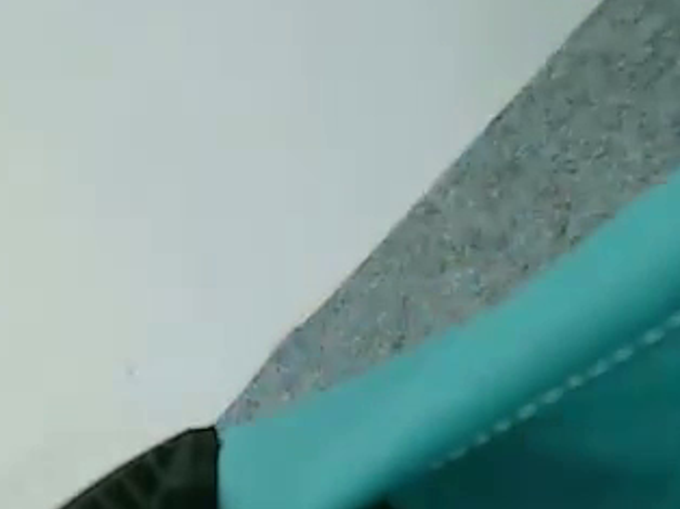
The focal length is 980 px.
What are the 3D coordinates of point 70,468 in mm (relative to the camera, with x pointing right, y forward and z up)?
(-114, 408, -91)

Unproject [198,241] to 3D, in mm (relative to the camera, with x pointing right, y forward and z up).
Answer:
(-55, 378, 5)

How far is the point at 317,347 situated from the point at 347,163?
0.225ft

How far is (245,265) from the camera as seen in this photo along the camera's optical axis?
1.239 ft

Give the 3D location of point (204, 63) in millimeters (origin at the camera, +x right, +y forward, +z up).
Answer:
(-49, 356, 69)

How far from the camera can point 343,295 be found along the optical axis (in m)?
0.361

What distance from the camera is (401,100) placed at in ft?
1.161

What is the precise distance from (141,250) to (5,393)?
0.089m

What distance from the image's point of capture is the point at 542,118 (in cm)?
33.7

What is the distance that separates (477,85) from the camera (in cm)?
34.8

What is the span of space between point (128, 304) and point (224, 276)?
0.041 meters

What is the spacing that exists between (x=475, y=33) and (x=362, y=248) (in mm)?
87

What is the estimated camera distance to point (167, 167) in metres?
0.370

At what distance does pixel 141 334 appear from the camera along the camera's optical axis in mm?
389

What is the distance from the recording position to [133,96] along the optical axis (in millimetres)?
361

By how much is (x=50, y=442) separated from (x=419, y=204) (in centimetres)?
18.5

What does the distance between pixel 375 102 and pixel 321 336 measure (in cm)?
8.7

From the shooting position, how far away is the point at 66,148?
1.204ft
